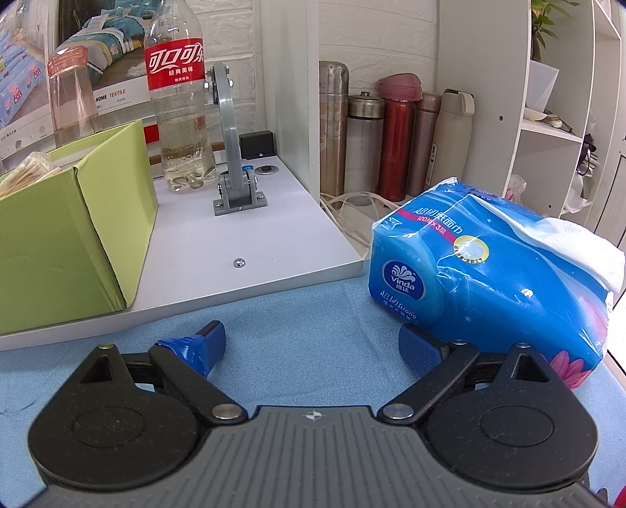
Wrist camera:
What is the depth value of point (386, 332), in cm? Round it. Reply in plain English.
I'd say 16 centimetres.
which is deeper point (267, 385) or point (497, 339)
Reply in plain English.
That's point (267, 385).
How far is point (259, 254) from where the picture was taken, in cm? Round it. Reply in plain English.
Approximately 19 centimetres.
